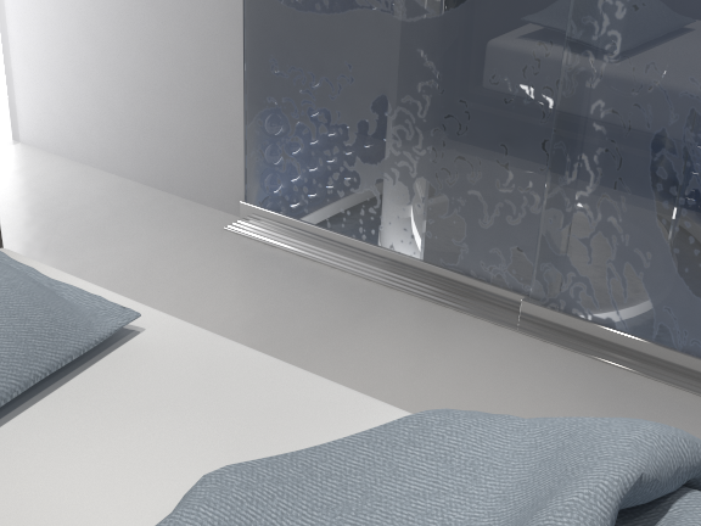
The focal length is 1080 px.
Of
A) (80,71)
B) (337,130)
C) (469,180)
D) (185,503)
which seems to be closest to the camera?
(185,503)

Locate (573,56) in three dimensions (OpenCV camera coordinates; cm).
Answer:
(55, -50, 264)

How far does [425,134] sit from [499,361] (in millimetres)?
665

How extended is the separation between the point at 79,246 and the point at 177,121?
1.78ft

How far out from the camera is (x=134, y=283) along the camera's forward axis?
3123 millimetres

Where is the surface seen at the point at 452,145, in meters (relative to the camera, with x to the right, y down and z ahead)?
(0.28, -0.32, 2.96)

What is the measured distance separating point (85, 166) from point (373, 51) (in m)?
1.36

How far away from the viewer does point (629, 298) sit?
2.79 m

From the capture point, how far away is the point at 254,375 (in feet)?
6.35

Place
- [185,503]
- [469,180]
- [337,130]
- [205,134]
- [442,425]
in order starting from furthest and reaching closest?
[205,134] → [337,130] → [469,180] → [442,425] → [185,503]

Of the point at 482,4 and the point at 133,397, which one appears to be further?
the point at 482,4

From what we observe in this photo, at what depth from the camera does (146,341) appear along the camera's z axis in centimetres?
203

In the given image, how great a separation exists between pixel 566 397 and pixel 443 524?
3.94ft

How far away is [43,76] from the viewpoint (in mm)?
3851

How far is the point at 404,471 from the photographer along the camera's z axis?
1656mm

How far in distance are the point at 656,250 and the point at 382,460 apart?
1293mm

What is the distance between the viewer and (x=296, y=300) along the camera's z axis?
3.07 m

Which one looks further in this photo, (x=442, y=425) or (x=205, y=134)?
(x=205, y=134)

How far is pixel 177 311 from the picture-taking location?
2.99 meters

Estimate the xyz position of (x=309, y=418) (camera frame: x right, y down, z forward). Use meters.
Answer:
(-0.07, 0.26, 1.82)

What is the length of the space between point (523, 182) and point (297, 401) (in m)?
1.23

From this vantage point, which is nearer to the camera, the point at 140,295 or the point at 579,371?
the point at 579,371

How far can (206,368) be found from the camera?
1953 millimetres
